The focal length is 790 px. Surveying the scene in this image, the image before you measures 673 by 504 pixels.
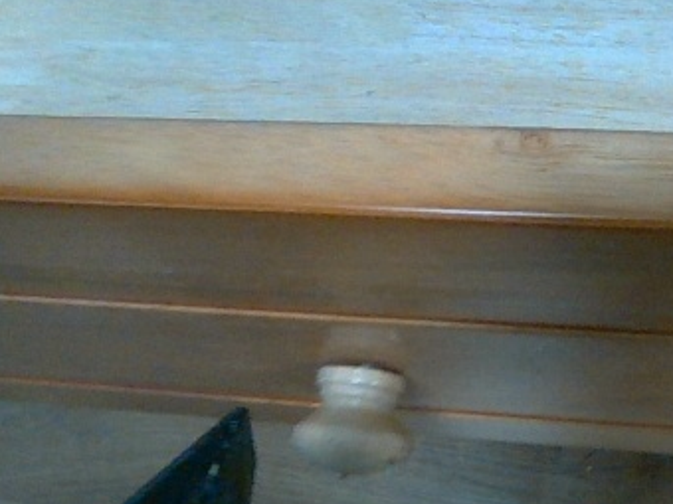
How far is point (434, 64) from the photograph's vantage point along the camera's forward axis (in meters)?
0.24

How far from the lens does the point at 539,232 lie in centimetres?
9.8

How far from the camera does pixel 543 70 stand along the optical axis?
23.0 cm

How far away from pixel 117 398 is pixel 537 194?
17.0 cm

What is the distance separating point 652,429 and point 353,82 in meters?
0.13

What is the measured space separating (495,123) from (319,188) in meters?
0.14

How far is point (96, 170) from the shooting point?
11.2 centimetres

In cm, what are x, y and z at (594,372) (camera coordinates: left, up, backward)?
(-4.9, -2.3, -14.6)

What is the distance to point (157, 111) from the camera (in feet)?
0.83

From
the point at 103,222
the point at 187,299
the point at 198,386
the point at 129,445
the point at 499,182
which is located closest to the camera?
the point at 499,182

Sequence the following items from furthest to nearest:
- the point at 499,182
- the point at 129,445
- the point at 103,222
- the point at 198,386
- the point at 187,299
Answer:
1. the point at 129,445
2. the point at 198,386
3. the point at 187,299
4. the point at 103,222
5. the point at 499,182

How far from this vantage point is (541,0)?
0.789ft

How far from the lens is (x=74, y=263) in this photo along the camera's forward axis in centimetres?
13.5

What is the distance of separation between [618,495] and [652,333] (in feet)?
1.21

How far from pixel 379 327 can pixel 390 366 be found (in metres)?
0.02

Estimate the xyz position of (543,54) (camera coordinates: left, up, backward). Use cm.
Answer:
(-6.2, 6.0, -23.2)

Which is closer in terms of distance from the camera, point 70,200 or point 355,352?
point 70,200

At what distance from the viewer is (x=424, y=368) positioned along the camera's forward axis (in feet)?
0.52

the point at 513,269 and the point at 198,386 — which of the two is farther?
the point at 198,386

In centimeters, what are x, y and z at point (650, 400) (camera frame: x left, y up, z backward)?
(-6.6, -3.1, -15.8)

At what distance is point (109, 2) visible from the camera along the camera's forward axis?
0.911 feet

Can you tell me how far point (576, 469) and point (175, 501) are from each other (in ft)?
1.38
